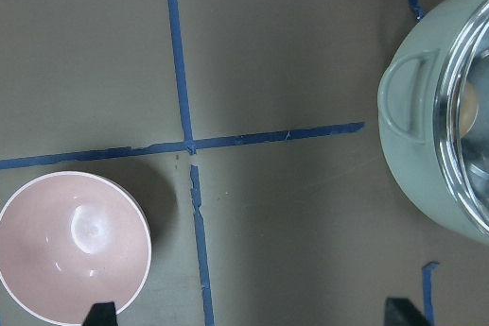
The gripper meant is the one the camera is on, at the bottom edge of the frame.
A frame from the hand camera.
**Is the lid on the left or right of the gripper as seen in the photo?**
right

**how far sideways is the pink bowl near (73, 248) from the tool tip
I need it in mm. Just the number. Use signs: + is right.**
-163

**How much farther forward along the tool axis is the lid than the fingertips? I need it in mm. Just the number.**
256

